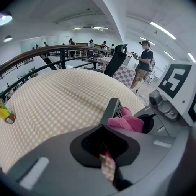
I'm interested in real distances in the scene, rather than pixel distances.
the point at column 128, row 47–the point at column 116, row 75 distance:
6.314 m
camera-to-point at column 109, row 78 distance:
0.555 m
depth to the point at column 62, row 91:
0.330 m
closest to lens, the point at column 85, row 119 or the point at column 111, row 84:
the point at column 85, row 119
deeper of the point at column 116, row 75 and the point at column 128, row 47:
the point at column 128, row 47
camera depth of the point at column 71, row 102:
0.289 m
point-to-point distance the point at column 71, row 102–the point at column 109, row 78:
0.430 m
